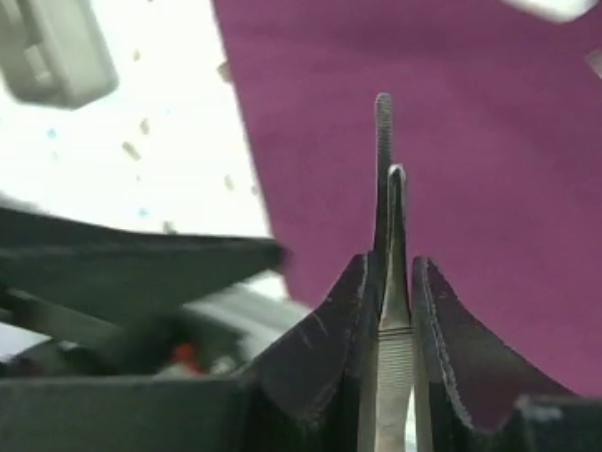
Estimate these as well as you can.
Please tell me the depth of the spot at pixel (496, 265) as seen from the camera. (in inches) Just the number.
12.8
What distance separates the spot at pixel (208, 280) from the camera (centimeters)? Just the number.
19.1
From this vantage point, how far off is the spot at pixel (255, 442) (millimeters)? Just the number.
36
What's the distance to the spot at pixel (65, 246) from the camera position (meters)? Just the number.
0.172
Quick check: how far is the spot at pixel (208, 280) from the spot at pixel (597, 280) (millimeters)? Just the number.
192
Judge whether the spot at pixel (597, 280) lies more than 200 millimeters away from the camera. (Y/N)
Y
